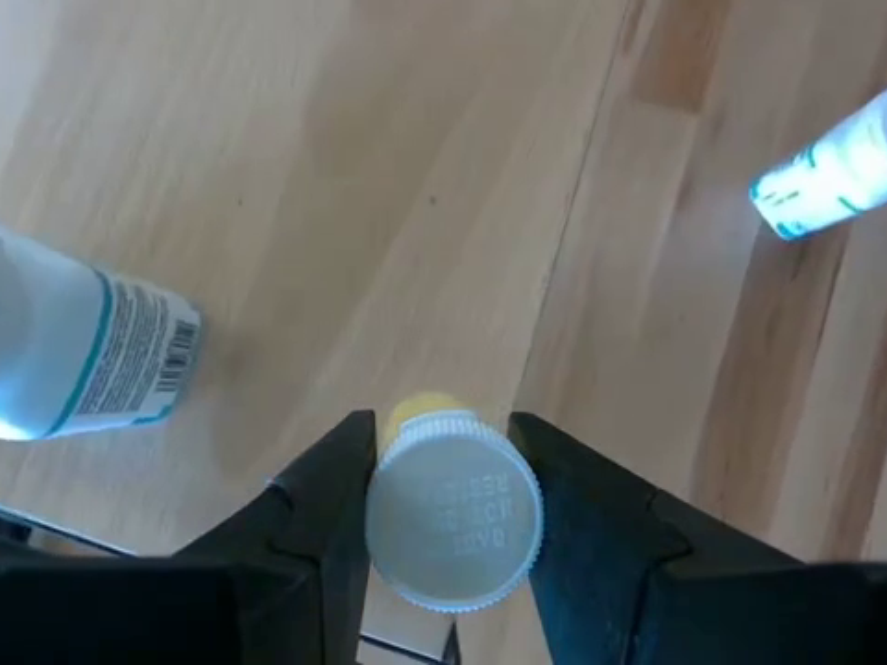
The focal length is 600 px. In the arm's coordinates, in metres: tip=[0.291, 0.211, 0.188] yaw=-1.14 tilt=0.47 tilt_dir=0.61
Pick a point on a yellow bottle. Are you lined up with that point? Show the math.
Yellow bottle: pixel (448, 508)
Spot straight below the gripper: (453, 442)
Error right in the picture ≈ 0.000 m
Error up in the picture ≈ -0.007 m
Picture right, in the arm's axes = (cos(yaw), sin(yaw)) = (cos(-1.14), sin(-1.14)) = (0.418, -0.909)
Picture up, in the arm's axes = (-sin(yaw), cos(yaw)) = (0.909, 0.418)
Move = error right × picture right + error up × picture up = 0.000 × (0.418, -0.909) + (-0.007) × (0.909, 0.418) = (-0.006, -0.003) m
Target = tip + move = (0.291, 0.211) + (-0.006, -0.003) = (0.285, 0.208) m
Length of the move = √((-0.006)² + (-0.003)²) = 0.007 m
Lined up (within 0.02 m)? 0.007 < 0.02, so yes
